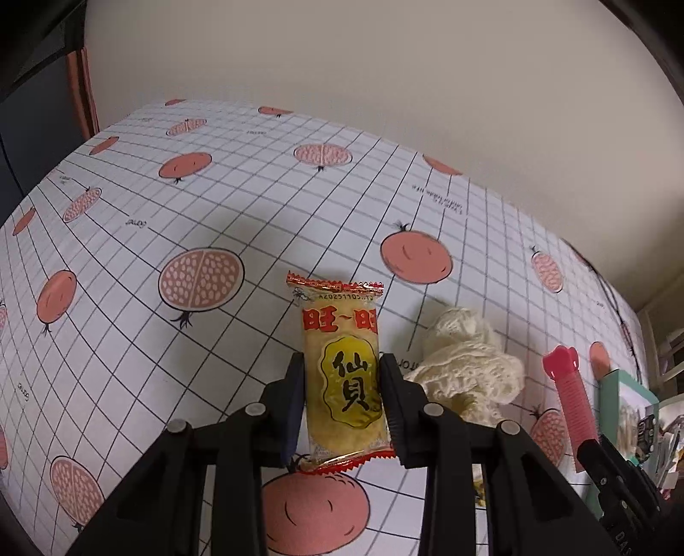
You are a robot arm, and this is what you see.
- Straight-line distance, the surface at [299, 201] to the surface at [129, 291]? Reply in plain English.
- Roughly 172 mm in a straight line.
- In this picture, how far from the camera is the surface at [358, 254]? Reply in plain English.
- 211 mm, roughly.
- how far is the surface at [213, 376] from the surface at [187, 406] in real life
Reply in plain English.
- It comes to 27 mm.
